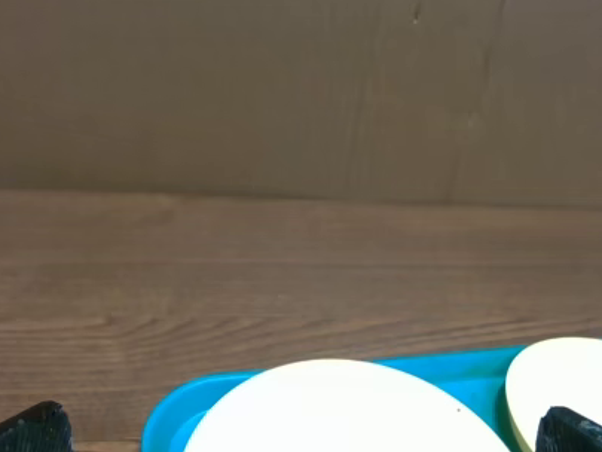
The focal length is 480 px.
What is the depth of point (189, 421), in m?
0.298
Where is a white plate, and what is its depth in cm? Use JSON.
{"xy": [333, 425], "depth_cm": 30.0}
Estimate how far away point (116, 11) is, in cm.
48.5
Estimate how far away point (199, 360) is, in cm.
35.0
